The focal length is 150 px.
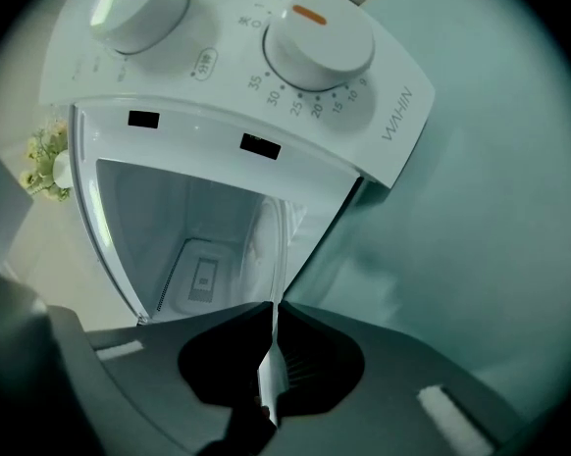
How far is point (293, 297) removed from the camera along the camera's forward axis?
0.619 feet

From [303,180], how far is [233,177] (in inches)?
1.89

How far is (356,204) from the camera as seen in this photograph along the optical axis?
12.6cm

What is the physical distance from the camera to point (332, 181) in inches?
4.14

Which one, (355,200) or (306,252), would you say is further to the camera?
(306,252)

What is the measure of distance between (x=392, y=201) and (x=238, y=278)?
0.349 meters

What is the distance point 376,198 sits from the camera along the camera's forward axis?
0.354 ft

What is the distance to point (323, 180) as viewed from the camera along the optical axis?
0.104 metres

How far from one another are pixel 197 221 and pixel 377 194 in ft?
1.350

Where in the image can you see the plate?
(270, 245)

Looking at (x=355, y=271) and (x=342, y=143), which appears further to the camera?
(x=355, y=271)

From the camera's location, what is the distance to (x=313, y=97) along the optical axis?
48mm

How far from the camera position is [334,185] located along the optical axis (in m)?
0.108

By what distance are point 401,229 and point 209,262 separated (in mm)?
408

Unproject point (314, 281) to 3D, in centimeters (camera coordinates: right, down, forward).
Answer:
(3.3, 6.1, 16.0)

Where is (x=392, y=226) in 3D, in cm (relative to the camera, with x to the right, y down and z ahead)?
(7.6, -0.1, 9.2)

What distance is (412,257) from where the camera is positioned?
94mm

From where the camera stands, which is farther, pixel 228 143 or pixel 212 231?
pixel 212 231
